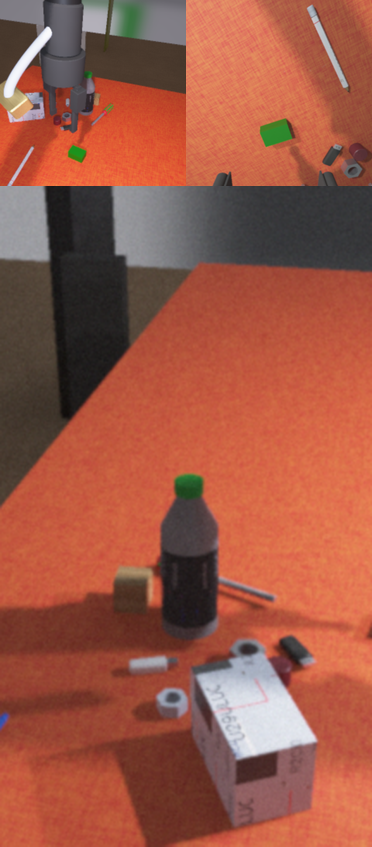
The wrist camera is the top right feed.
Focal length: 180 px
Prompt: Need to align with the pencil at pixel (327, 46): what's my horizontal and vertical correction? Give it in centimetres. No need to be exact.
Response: That's 8 centimetres right and 8 centimetres up.

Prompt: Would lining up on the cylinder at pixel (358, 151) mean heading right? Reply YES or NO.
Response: YES

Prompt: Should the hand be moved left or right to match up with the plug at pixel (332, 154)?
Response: Pretty sure it's right.

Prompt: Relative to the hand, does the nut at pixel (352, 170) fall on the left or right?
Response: Easy: right.

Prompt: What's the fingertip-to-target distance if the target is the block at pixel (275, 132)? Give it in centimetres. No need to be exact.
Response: Estimated at 17 centimetres.

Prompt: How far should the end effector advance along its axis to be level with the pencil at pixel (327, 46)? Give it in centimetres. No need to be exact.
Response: About 18 centimetres.

